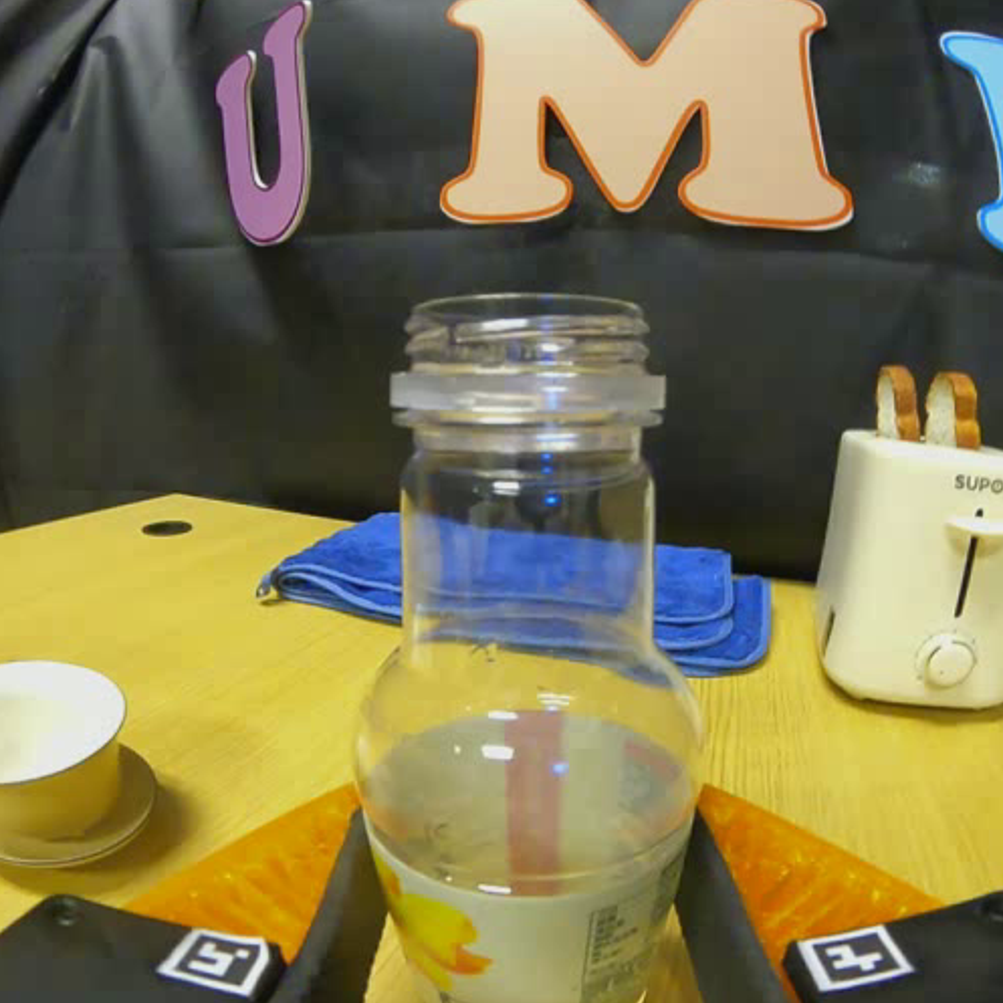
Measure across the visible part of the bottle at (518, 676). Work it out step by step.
True size ~ 5.2 cm
Endpoints: (386, 663), (692, 694)
Size in the image = sqrt((692 - 386)**2 + (694 - 663)**2) = 308 px
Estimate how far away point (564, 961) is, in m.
0.088
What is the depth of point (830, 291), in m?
0.470
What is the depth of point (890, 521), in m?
0.306
